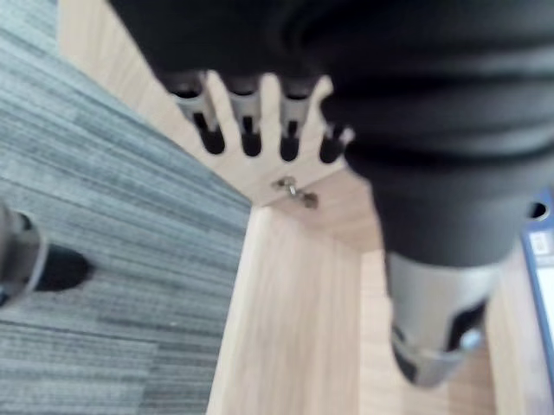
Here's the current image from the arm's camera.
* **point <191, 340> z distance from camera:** 469 mm.
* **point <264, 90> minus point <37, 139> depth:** -64 mm.
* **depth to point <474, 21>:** 34 mm.
